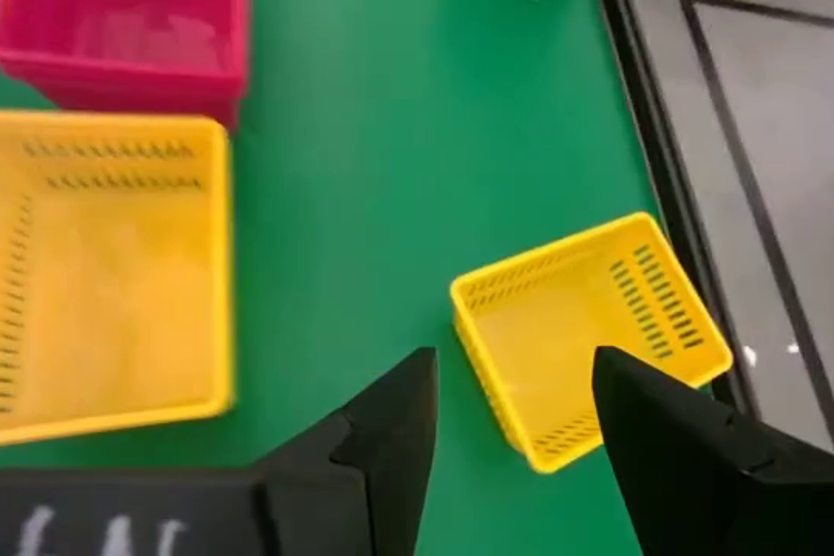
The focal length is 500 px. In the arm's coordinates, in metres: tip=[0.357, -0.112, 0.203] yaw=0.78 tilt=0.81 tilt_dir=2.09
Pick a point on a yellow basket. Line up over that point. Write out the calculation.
Yellow basket: at (102, 346)
Where the gripper would land: (397, 448)
Offset right in the picture ≈ -0.155 m
Offset up in the picture ≈ 0.044 m
Picture right, in the arm's axes = (cos(yaw), sin(yaw)) = (cos(0.78), sin(0.78)) = (0.711, 0.703)
Picture up, in the arm's axes = (-sin(yaw), cos(yaw)) = (-0.703, 0.711)
Move = offset right × picture right + offset up × picture up = -0.155 × (0.711, 0.703) + 0.044 × (-0.703, 0.711) = (-0.141, -0.078) m
Target = tip + move = (0.357, -0.112) + (-0.141, -0.078) = (0.216, -0.190) m
Distance to move = √((-0.141)² + (-0.078)²) = 0.161 m
Lined up before moving (within 0.02 m)? 0.161 ≥ 0.02, so no
